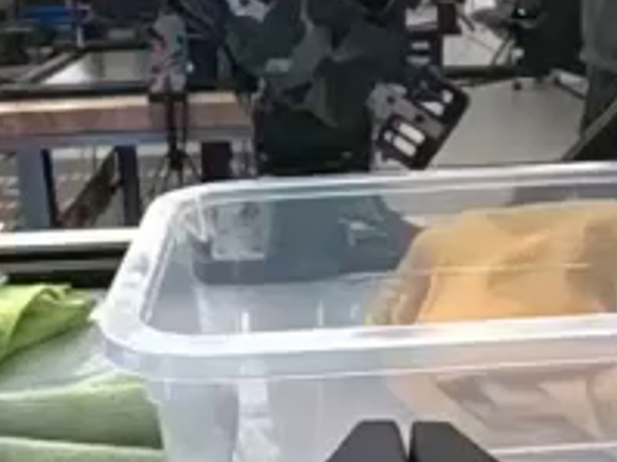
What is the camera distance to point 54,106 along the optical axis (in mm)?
1861

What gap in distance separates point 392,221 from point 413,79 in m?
0.180

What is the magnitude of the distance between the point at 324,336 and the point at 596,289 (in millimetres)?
164

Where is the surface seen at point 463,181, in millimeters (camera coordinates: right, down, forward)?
(66, -21, 431)

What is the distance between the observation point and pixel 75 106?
6.059ft

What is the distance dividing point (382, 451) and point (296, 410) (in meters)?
0.179

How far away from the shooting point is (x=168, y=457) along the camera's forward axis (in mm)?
280

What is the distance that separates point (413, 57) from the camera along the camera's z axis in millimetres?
592

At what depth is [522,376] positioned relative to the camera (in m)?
0.269

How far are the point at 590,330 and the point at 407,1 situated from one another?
1.215 feet

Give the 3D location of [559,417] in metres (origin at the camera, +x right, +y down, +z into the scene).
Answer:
(0.070, 0.052, 0.274)

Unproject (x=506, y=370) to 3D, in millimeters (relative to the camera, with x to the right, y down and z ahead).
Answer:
(52, 37, 263)

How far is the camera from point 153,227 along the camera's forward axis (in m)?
0.369

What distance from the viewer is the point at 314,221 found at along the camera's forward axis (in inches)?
17.15

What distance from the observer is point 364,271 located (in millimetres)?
441

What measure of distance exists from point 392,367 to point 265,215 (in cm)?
18.4

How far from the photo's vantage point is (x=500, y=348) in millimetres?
258

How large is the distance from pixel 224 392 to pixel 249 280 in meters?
0.174
